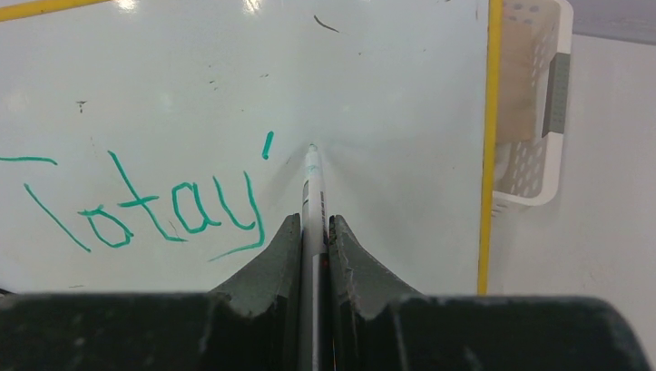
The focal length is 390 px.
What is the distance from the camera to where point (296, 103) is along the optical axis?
0.644 ft

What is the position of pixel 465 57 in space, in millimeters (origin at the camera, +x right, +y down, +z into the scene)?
(65, -61, 186)

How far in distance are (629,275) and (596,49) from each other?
24.6 cm

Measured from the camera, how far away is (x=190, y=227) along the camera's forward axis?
239 millimetres

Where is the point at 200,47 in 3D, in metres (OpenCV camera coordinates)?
(-0.060, -0.065, 0.182)

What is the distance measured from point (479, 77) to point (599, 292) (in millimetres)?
257

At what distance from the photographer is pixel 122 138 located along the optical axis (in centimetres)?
20.6

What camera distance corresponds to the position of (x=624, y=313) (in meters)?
0.329

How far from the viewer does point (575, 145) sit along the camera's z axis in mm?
388

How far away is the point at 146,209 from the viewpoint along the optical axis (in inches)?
9.08

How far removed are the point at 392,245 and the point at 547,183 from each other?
0.434 feet

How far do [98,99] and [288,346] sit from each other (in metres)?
0.173

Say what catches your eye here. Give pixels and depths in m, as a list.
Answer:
- marker [311, 199]: 0.153 m
- white basket [532, 95]: 0.333 m

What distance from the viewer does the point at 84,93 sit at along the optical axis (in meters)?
0.193

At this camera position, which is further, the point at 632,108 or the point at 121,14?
the point at 632,108

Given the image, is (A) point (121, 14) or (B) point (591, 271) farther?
(B) point (591, 271)

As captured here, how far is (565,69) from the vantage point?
32.1 cm

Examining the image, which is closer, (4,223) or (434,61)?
(434,61)
